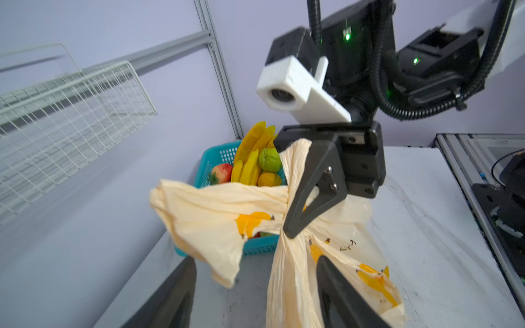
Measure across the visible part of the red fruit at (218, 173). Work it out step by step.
Actual size ≈ 6.6 cm
Opposite edges: (208, 175), (231, 171)
Size in the image = sqrt((231 - 208)^2 + (175 - 171)^2) = 23 px
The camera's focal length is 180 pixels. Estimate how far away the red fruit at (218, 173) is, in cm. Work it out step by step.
Distance from the camera = focal length * actual size / size in the image = 180 * 6.6 / 23 = 51.7 cm
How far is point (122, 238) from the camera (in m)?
0.447
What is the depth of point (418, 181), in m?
0.482
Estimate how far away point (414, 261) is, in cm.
35.2
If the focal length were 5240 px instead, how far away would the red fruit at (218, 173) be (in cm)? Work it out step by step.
Distance from the camera = focal length * actual size / size in the image = 5240 * 6.6 / 23 = 1503.7 cm
